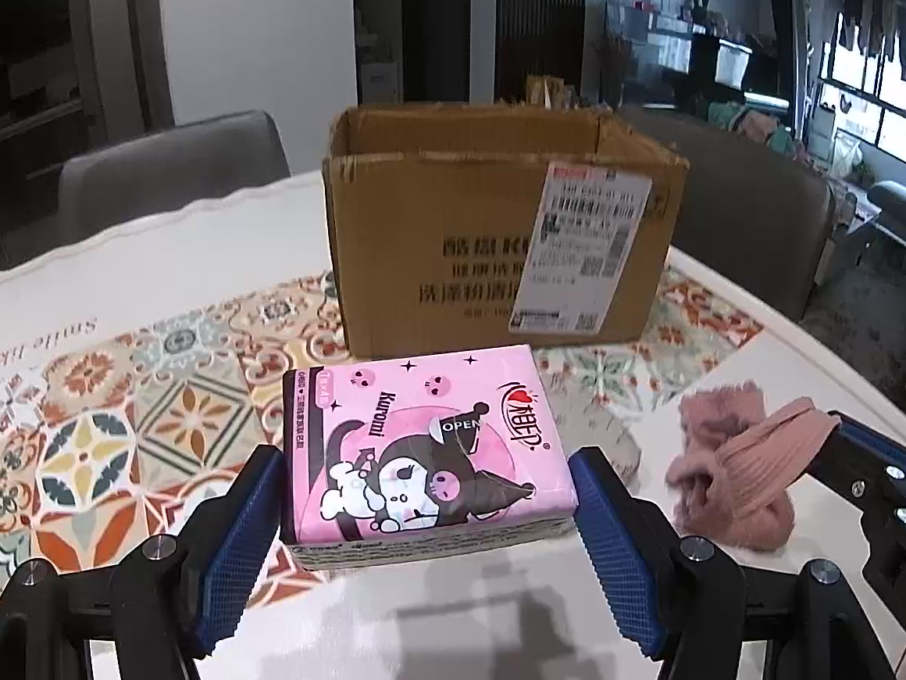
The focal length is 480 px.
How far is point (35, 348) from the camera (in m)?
0.36
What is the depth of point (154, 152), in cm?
60.2
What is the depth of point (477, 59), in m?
2.52
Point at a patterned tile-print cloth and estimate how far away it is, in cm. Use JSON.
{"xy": [83, 455], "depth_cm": 26.8}
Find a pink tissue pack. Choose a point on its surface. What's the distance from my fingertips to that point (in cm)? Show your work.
Where the fingertips would meet: at (425, 455), depth ~ 13.1 cm
Pink tissue pack: at (422, 455), depth ~ 11.2 cm
Forward = object depth - fingertip depth = 11.2 - 13.1 = -1.9 cm
Right of the fingertips ~ -0.1 cm
Down from the fingertips ~ -0.5 cm
Distance = sqrt(forward**2 + right**2 + down**2) = sqrt((-1.9)**2 + (-0.1)**2 + (-0.5)**2) = 2.0 cm
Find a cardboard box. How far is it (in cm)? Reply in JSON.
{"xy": [430, 191], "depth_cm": 26.9}
